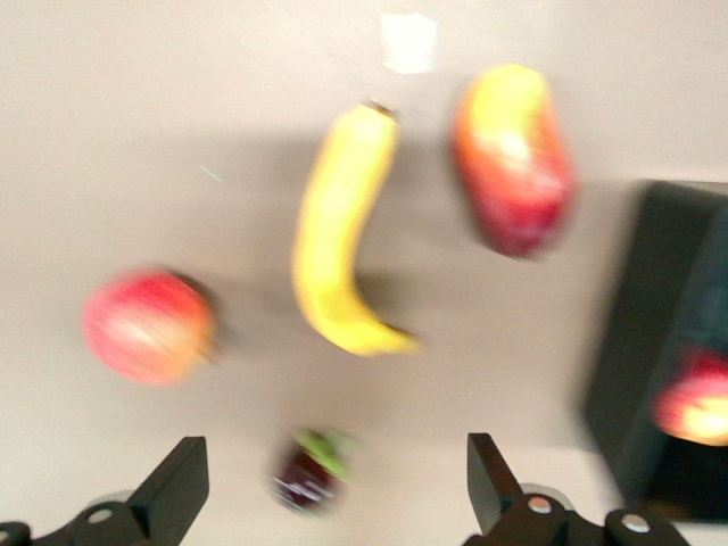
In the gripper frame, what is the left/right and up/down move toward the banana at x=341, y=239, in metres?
0.007 m to the left; 0.076 m up
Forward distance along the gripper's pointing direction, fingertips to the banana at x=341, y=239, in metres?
0.137 m
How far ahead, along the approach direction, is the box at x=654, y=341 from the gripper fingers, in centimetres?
12.5 cm
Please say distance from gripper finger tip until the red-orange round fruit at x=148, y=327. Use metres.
0.189 m
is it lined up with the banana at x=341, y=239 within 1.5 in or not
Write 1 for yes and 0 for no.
0
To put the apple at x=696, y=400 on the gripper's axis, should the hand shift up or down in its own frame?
Down
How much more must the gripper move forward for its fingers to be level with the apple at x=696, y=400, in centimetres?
15.3 cm
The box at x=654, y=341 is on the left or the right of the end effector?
Right
